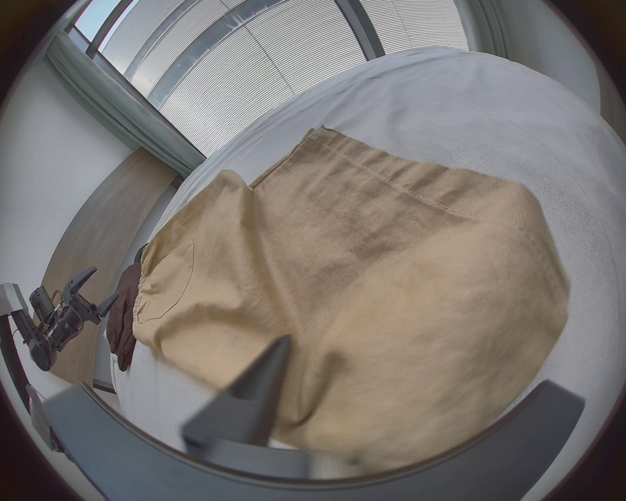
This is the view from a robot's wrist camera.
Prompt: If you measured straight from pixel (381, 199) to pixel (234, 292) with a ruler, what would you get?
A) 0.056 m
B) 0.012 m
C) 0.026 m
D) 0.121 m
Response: D

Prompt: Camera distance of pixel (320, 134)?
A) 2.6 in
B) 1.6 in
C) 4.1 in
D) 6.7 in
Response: D

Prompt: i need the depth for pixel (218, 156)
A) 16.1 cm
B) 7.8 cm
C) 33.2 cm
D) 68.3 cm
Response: D

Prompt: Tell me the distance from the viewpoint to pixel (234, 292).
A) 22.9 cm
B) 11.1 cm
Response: B

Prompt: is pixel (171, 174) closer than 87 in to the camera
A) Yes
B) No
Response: A

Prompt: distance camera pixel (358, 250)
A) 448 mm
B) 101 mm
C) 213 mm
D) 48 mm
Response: B

